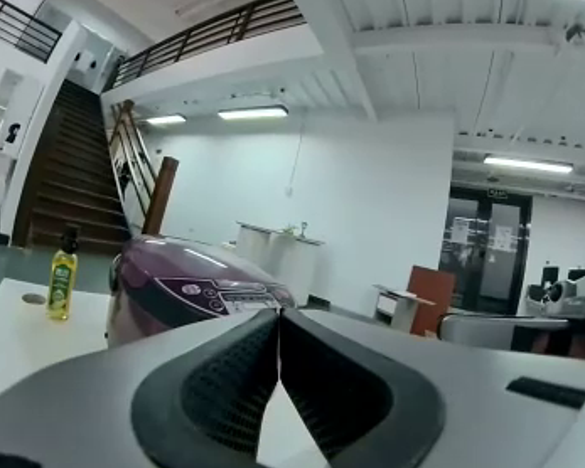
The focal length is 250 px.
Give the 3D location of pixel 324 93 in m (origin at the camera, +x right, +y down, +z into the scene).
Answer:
(0.436, -1.782, 2.924)

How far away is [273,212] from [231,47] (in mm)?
2220

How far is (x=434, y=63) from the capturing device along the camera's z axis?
1.910 metres

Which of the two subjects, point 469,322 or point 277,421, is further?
point 277,421

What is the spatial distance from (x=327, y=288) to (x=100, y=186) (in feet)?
11.015

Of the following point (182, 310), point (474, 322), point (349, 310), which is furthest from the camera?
point (349, 310)

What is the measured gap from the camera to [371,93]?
262.1 centimetres

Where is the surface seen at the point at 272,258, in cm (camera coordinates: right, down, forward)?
(-26.8, 33.1, 343.0)

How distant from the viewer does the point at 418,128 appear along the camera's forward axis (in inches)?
106.72

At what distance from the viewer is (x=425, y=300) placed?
7.675 ft

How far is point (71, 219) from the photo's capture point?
7.417 ft

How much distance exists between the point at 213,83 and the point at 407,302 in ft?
10.949

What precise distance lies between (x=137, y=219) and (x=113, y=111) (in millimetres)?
2397

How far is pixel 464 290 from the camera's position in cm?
460.6

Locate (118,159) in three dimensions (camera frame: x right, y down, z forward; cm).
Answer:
(-304.8, -122.4, 375.3)

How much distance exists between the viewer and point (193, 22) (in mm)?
5522

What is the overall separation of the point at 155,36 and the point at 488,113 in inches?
302.69

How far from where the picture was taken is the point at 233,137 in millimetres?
3991

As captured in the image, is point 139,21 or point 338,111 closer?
point 338,111

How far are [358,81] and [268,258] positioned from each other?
241.5 cm

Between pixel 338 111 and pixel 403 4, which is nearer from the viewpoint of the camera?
pixel 403 4

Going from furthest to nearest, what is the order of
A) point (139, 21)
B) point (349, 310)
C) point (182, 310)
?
point (139, 21) > point (349, 310) > point (182, 310)

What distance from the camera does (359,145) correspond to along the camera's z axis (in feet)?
9.919
